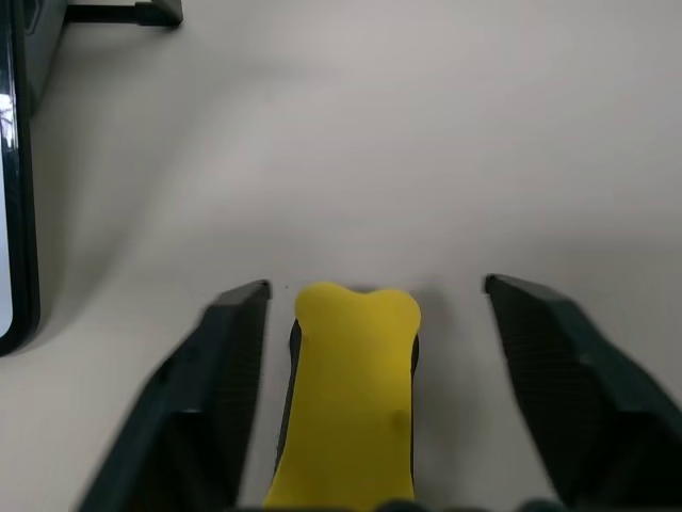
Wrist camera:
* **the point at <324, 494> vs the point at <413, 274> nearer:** The point at <324, 494>.
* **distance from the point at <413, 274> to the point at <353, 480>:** 2 inches.
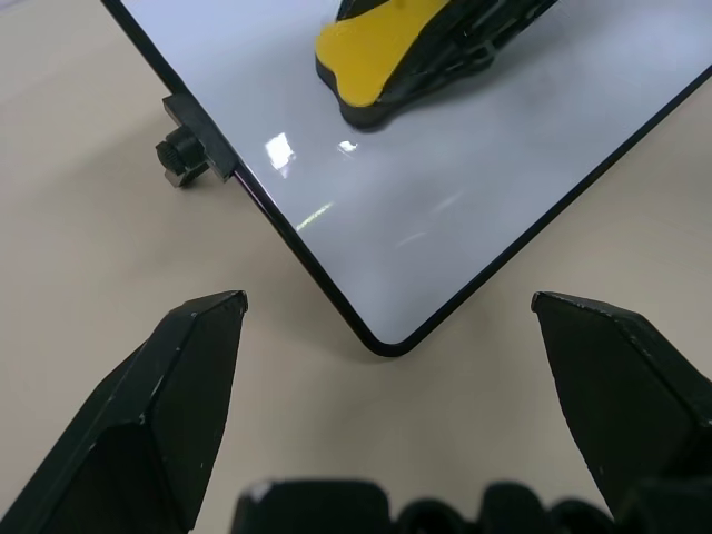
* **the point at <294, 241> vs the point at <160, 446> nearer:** The point at <160, 446>.
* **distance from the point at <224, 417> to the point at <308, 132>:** 4 inches.
